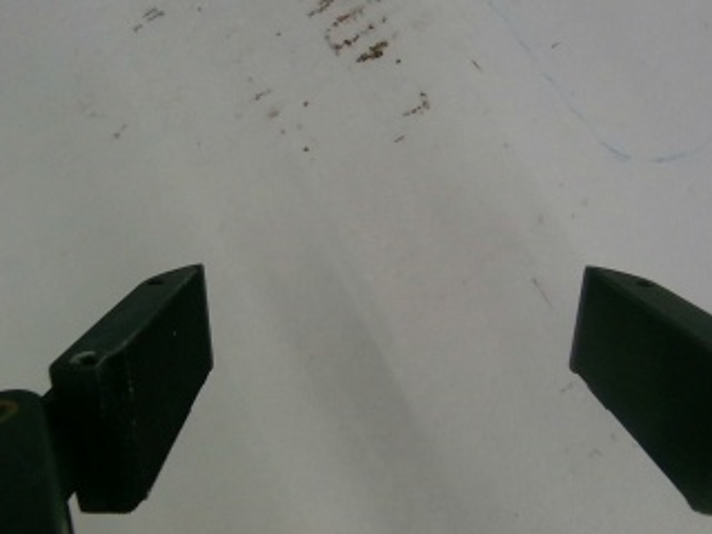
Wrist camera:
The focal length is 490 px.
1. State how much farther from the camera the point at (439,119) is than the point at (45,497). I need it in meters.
0.167 m
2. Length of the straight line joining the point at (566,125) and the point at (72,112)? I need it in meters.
0.220 m
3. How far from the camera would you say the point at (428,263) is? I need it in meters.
0.205 m
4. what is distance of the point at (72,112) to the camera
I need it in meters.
0.210 m
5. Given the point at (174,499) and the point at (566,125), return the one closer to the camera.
The point at (174,499)
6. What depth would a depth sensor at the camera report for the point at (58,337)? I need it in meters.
0.194 m
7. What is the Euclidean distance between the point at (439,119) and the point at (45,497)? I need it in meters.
0.202 m
